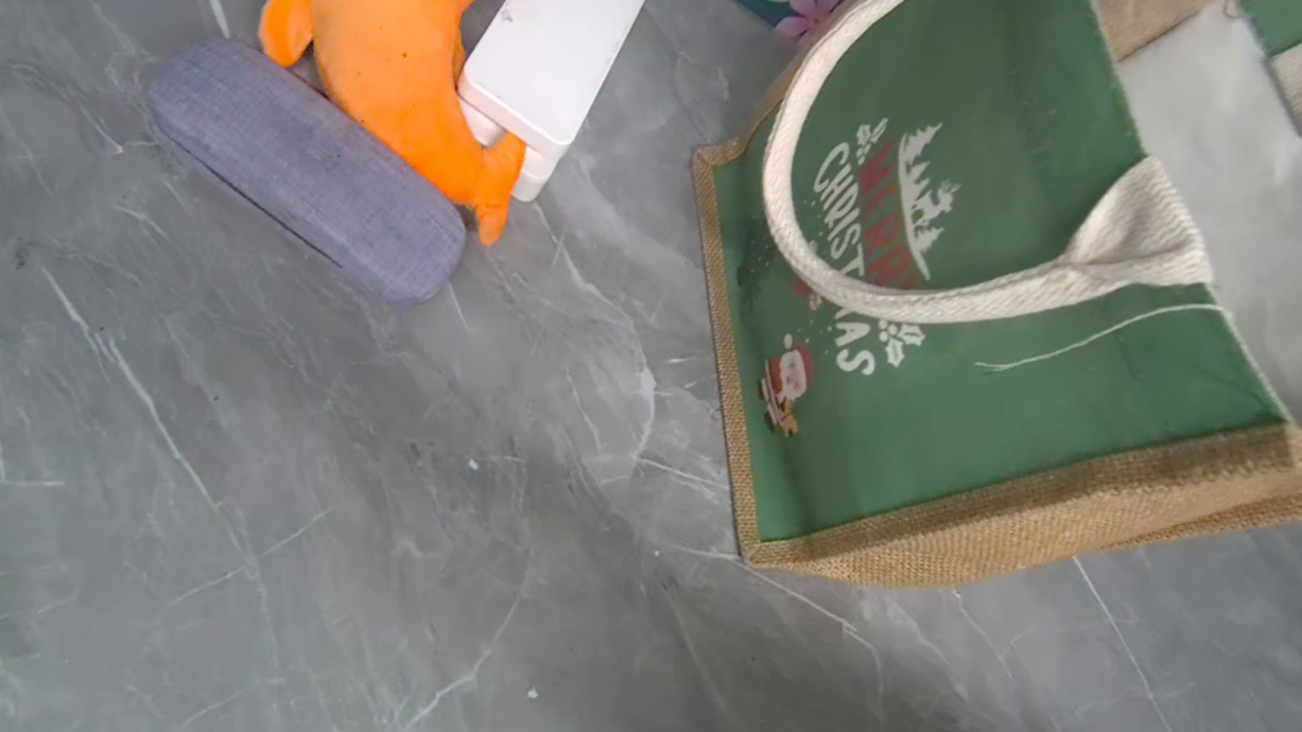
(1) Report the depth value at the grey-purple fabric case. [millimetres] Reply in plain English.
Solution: Relative to the camera, the grey-purple fabric case sits at a depth of 329mm.
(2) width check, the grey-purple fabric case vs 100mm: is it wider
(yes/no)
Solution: No
